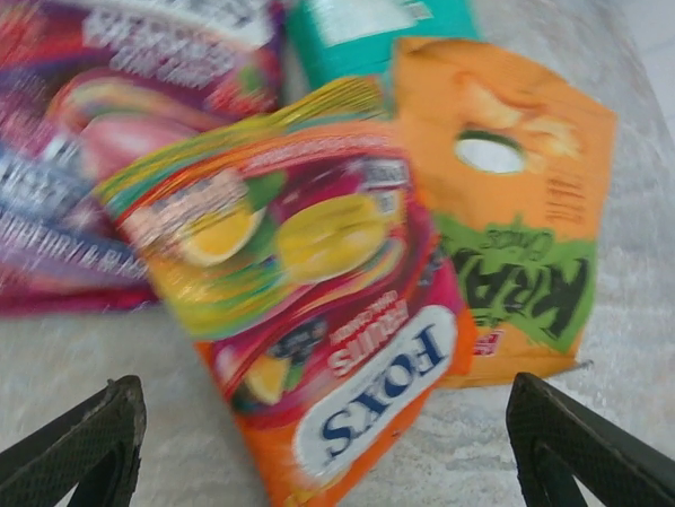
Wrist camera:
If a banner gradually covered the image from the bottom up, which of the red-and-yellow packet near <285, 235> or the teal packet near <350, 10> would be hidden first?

The red-and-yellow packet

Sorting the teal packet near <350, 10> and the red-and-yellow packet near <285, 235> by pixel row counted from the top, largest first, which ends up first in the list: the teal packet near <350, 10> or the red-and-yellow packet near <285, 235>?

The red-and-yellow packet

